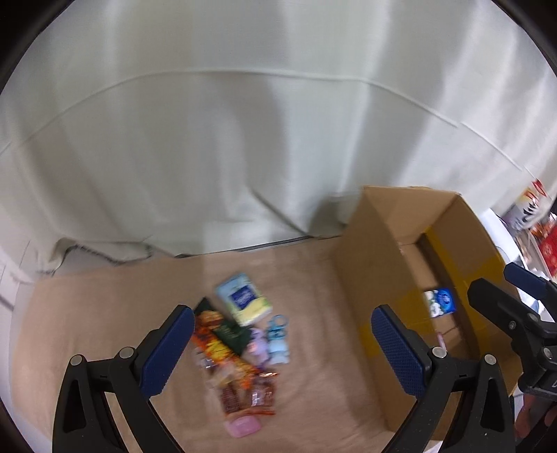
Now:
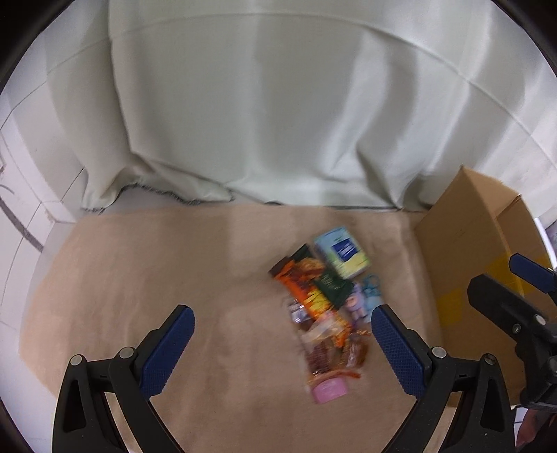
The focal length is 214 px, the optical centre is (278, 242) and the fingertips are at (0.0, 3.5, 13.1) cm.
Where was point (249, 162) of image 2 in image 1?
[156, 220]
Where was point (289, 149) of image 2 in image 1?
[186, 202]
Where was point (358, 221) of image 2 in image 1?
[266, 260]
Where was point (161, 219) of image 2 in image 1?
[96, 280]
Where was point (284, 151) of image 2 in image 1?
[183, 203]
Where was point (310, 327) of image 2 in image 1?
[213, 373]
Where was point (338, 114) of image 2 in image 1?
[216, 161]
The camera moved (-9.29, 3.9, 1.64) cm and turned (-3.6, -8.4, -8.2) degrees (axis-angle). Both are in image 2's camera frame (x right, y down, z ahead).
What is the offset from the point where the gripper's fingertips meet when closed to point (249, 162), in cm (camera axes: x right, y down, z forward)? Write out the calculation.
Match in image 1: (156, 220)
Lens distortion: too large to triangulate
Depth ~ 30.0 cm
Right of the camera ~ -4.3 cm
Down from the camera ~ -11.7 cm
From the fingertips = (right, down, depth) - fingertips = (-4.3, -11.7, 30.0) - (0.0, 3.5, 13.1) = (-4.3, -15.2, 16.9) cm
Between the fingers? no
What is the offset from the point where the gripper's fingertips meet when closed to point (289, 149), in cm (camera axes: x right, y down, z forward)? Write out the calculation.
Match in image 1: (186, 202)
Lens distortion: too large to triangulate
Depth ~ 28.8 cm
Right of the camera ~ 1.6 cm
Down from the camera ~ -13.4 cm
From the fingertips = (right, down, depth) - fingertips = (1.6, -13.4, 28.8) - (0.0, 3.5, 13.1) = (1.6, -16.9, 15.7) cm
Between the fingers? no
